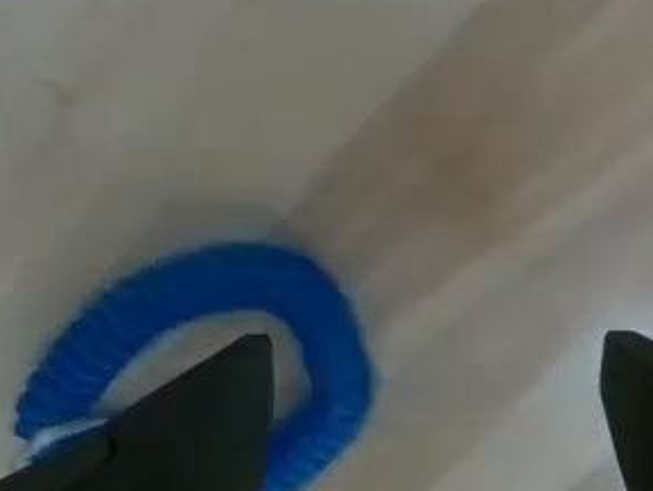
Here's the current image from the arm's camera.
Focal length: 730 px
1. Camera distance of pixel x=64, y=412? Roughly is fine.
Somewhere near 118 millimeters.
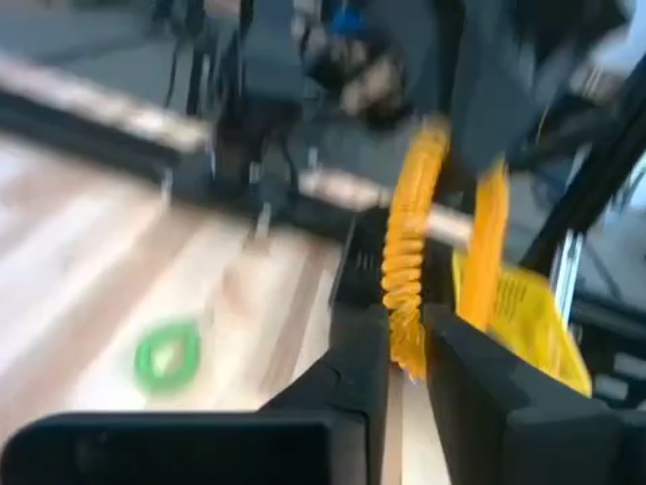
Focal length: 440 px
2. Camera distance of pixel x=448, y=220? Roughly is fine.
Somewhere near 596 millimeters.
